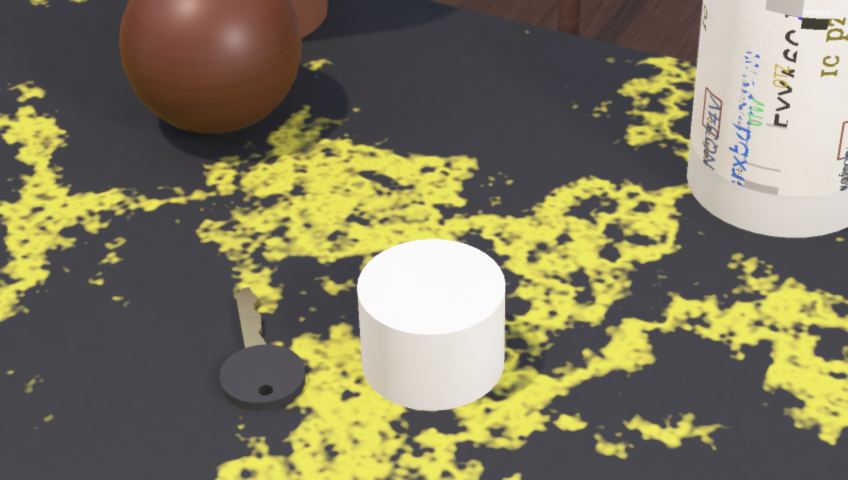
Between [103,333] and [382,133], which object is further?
[382,133]

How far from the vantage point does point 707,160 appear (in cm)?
49.4

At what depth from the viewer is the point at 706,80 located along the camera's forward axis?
48.2 centimetres

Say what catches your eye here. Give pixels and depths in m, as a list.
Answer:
- cylinder (432, 324): 0.425 m

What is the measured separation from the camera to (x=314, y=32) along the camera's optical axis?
0.587 m

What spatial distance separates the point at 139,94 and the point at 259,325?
0.325 ft

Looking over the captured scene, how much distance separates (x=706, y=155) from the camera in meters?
0.493

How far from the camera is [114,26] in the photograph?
1.944ft

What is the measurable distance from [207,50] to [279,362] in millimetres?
106

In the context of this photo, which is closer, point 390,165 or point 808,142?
point 808,142

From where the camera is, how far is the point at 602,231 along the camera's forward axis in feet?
1.626

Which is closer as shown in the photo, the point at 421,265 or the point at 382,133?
the point at 421,265

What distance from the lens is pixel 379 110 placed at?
548 mm

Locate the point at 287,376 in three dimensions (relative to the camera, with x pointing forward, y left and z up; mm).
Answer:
(445, 36, -36)

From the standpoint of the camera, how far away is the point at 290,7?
1.710 feet

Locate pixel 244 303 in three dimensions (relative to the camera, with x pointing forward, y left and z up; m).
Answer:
(0.470, 0.050, -0.018)

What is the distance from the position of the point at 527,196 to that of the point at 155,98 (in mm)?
117
